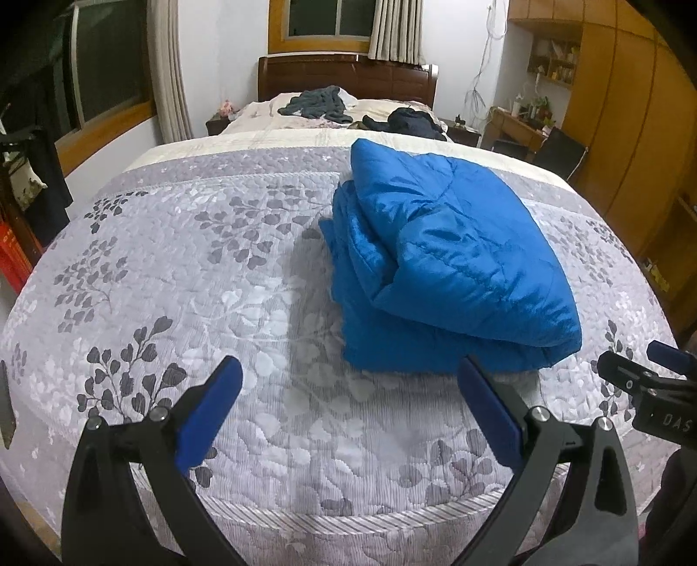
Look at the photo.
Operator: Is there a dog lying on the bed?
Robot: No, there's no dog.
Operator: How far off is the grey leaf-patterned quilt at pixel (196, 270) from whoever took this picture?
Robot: Its depth is about 0.284 metres.
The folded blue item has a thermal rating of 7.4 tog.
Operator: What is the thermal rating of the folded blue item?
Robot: The folded blue item's thermal rating is 7.4 tog.
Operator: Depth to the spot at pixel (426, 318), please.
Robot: The camera is 0.155 metres from the spot at pixel (426, 318).
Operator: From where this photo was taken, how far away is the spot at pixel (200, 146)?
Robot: About 0.589 metres.
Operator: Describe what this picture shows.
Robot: A robot's gripper arms reach over a bed with a leaf-patterned cover, on which a folded puffy blue item is resting, in a bedroom with wooden cabinets.
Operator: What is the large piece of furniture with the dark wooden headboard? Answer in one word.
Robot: Bed
